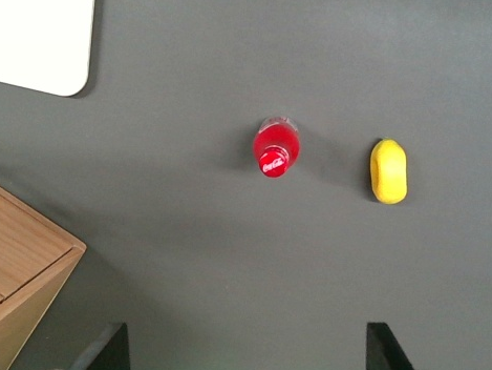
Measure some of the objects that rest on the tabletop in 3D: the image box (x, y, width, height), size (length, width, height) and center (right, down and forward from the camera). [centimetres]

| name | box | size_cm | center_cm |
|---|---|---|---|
| red coca-cola bottle | [253, 117, 47, 61] | [4.6, 4.2, 18.4] | [3.5, -5.3, 45.5] |
| yellow oblong object | [370, 139, 37, 65] | [7.9, 4.0, 5.0] | [18.4, -1.9, 51.9] |

